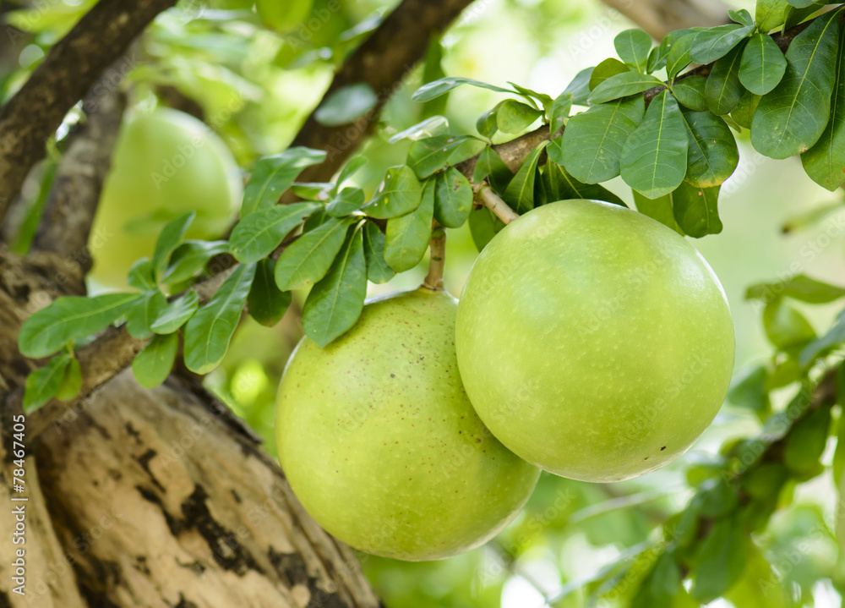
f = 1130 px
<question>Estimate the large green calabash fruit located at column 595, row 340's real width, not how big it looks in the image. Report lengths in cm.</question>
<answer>It's about 15.2 centimetres across.</answer>
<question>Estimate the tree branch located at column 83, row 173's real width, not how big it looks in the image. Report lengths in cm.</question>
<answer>It's about 4.5 centimetres across.</answer>
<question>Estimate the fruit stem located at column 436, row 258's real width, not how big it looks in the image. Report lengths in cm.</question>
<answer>It's about 1.1 centimetres across.</answer>
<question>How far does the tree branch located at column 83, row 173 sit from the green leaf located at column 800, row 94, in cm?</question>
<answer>My estimate is 70.7 centimetres.</answer>
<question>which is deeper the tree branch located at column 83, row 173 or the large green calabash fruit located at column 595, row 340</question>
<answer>I think the tree branch.</answer>
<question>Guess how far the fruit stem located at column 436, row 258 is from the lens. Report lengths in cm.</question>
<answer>It's roughly 73.9 centimetres from the lens.</answer>
